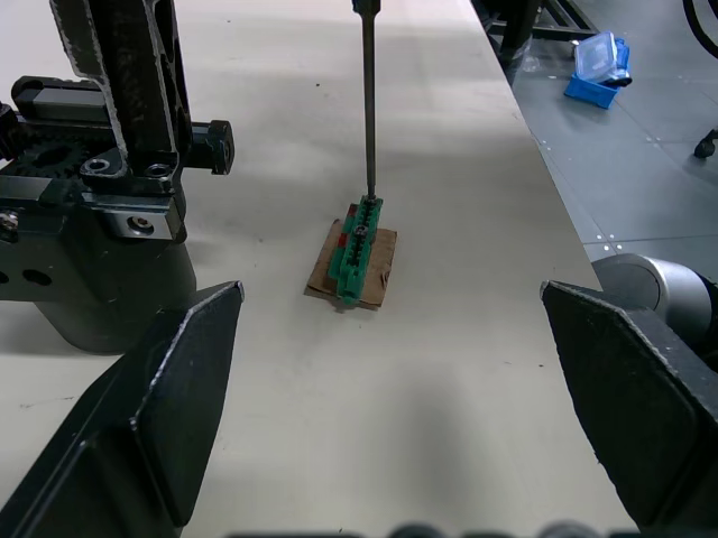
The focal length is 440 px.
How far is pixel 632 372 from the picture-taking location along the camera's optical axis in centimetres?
7.0

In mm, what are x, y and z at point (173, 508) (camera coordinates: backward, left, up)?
(-65, 27, -36)

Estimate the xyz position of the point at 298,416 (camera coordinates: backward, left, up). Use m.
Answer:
(-0.130, 0.017, -0.045)

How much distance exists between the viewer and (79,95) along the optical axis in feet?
0.379

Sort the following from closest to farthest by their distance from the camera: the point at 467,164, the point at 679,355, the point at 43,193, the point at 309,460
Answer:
the point at 679,355
the point at 43,193
the point at 309,460
the point at 467,164

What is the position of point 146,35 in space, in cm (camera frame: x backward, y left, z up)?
(-8.2, 3.9, 4.3)

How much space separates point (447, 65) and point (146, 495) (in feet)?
0.944

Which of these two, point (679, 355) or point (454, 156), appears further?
point (454, 156)

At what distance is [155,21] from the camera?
8.3 cm

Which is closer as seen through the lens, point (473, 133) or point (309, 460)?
point (309, 460)

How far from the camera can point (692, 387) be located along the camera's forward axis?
0.060m

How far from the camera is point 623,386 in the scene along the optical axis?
0.072 m

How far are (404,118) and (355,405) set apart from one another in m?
0.164

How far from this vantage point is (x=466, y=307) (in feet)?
0.526

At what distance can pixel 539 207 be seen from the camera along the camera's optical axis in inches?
7.86

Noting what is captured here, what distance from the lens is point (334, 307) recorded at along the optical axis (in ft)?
0.514

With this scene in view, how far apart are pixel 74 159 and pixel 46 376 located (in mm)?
70

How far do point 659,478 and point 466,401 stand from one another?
0.074 m

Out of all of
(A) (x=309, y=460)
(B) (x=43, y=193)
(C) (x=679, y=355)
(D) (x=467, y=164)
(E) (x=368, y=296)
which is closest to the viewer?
(C) (x=679, y=355)

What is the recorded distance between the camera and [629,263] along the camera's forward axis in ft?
1.016

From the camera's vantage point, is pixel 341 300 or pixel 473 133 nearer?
pixel 341 300

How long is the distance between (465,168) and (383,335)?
10.5 centimetres

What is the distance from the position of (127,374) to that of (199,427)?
18 millimetres
